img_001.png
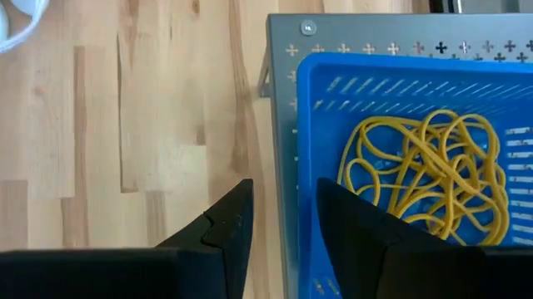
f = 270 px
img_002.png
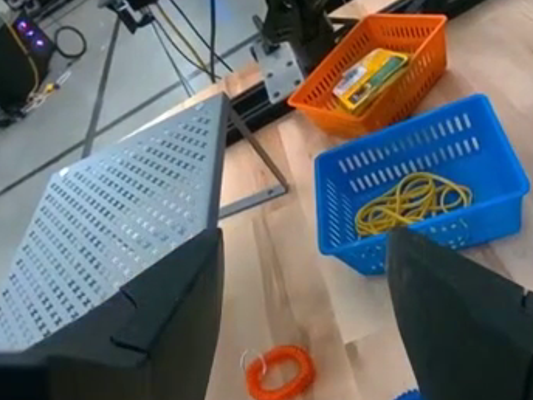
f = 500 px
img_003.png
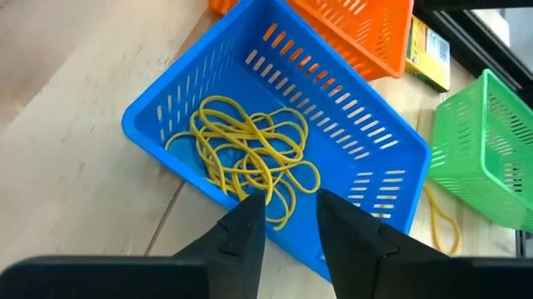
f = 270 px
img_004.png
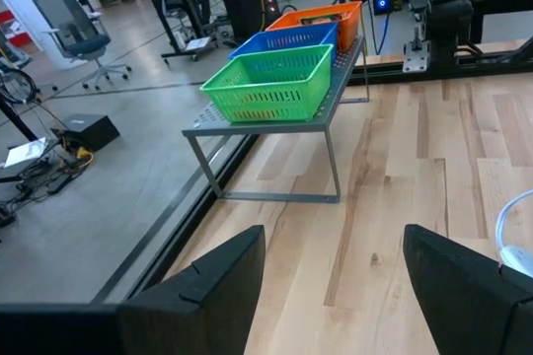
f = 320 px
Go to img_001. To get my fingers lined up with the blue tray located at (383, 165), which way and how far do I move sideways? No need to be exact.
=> Approximately 56 mm right.
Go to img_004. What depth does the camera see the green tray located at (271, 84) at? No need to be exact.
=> 361 mm from the camera.
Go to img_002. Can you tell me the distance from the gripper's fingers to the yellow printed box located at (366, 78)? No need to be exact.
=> About 423 mm straight-line.
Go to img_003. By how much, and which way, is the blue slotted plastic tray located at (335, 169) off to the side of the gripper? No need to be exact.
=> That's 41 mm right.
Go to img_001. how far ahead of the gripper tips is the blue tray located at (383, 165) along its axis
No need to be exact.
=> That'd be 45 mm.
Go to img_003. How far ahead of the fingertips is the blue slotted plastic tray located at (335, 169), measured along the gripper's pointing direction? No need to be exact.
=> Approximately 96 mm.
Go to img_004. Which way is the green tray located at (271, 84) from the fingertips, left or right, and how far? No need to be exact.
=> About 53 mm left.
